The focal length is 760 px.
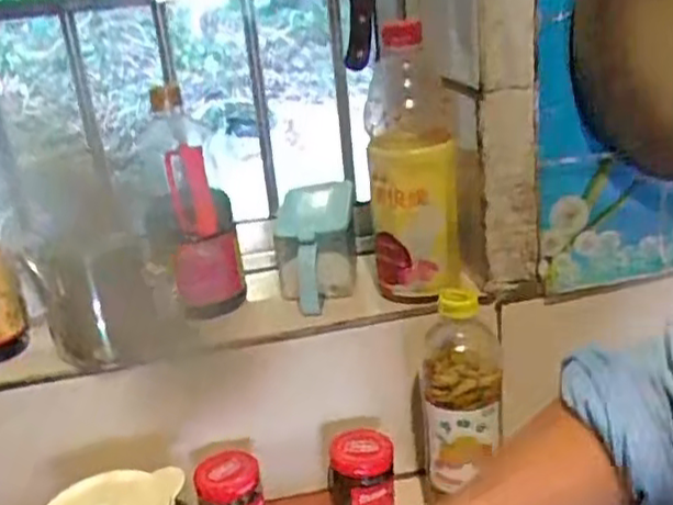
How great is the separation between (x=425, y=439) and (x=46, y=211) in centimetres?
50.6

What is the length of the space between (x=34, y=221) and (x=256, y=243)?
28.1 centimetres

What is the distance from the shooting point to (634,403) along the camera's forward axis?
1.234 ft

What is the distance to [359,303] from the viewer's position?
87.5cm

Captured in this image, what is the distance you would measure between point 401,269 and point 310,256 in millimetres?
104

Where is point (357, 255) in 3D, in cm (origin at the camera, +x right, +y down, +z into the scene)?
(2.4, 0.3, 87.4)

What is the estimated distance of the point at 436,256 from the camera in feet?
3.167

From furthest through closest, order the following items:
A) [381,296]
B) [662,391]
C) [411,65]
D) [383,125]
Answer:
[381,296], [383,125], [411,65], [662,391]

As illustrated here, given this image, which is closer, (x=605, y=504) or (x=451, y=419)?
(x=605, y=504)

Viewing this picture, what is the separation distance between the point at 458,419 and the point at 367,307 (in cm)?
18.2

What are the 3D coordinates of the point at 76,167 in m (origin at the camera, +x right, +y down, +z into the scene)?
(-0.299, -0.098, 0.870)

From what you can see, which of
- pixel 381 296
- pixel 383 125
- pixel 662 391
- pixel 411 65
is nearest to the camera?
pixel 662 391

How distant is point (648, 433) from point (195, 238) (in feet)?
1.779

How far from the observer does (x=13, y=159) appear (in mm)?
875

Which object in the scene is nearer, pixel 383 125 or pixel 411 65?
pixel 411 65

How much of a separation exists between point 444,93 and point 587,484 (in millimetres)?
483

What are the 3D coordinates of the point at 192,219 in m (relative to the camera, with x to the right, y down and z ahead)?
(-0.152, -0.035, 0.798)

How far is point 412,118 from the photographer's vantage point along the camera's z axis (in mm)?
746

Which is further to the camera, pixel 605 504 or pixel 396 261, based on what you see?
pixel 396 261

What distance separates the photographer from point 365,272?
0.864 meters

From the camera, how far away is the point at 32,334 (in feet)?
2.783

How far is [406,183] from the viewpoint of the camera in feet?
2.952

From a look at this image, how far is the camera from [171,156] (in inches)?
29.70
